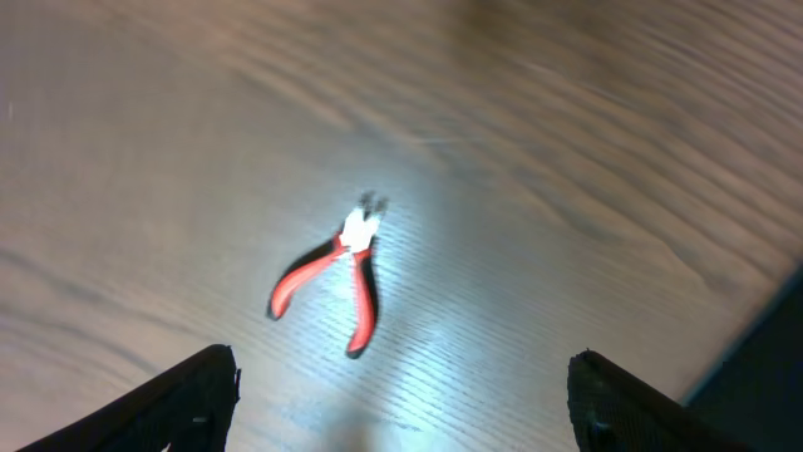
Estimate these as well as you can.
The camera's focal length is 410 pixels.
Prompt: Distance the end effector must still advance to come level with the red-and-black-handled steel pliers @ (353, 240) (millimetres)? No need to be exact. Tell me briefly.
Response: Estimated 159 millimetres.

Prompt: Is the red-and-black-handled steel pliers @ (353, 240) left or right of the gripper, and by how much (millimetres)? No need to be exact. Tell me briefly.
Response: Around 32 millimetres to the left.

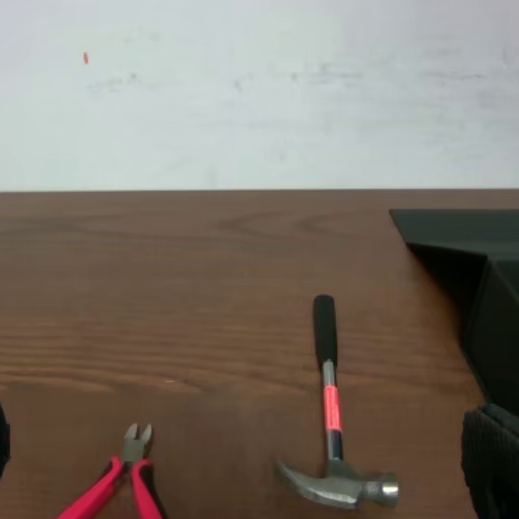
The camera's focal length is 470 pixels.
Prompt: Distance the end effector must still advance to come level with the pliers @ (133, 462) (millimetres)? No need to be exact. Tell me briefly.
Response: Estimated 117 millimetres.

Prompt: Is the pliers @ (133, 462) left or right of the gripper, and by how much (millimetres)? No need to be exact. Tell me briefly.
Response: Around 58 millimetres to the left.

